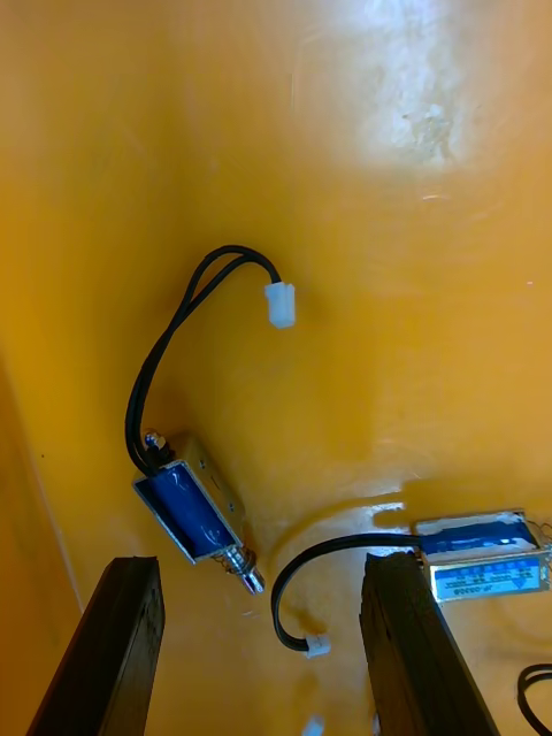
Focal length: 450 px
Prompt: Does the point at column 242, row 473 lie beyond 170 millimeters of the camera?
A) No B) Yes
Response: A) No

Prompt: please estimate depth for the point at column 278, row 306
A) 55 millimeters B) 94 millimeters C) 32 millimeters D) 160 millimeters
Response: B) 94 millimeters

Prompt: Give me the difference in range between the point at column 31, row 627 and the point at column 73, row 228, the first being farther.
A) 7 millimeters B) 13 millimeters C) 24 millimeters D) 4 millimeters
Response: C) 24 millimeters

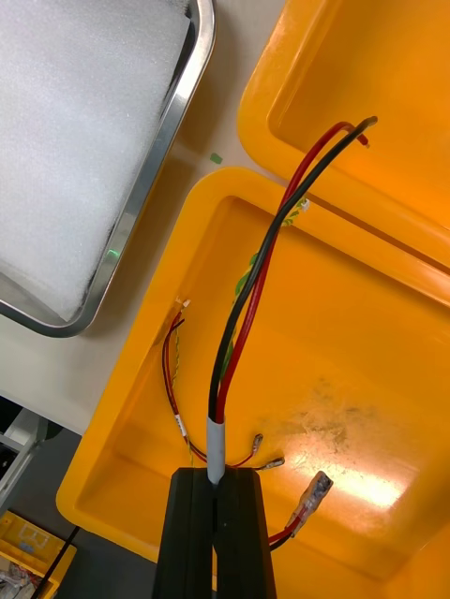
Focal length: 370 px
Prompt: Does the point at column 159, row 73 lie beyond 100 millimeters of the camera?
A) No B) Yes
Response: B) Yes

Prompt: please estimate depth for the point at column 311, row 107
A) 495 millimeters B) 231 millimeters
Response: B) 231 millimeters

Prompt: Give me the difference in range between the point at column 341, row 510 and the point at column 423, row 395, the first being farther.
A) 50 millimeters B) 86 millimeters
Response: A) 50 millimeters

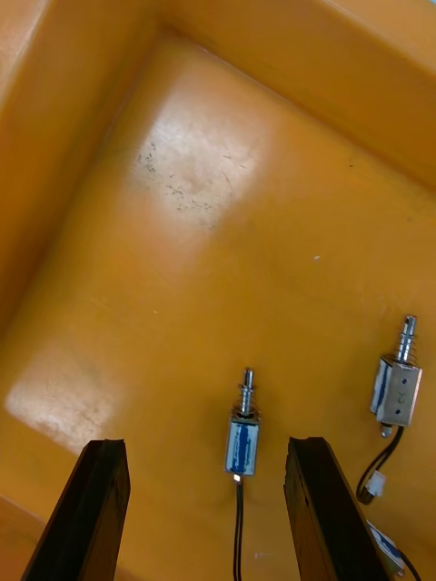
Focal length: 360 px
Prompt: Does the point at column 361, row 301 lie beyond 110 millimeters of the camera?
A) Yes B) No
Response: A) Yes

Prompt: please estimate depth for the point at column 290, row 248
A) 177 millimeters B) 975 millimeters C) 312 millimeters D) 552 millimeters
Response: A) 177 millimeters

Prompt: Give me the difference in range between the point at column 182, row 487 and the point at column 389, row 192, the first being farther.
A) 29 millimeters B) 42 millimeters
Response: A) 29 millimeters

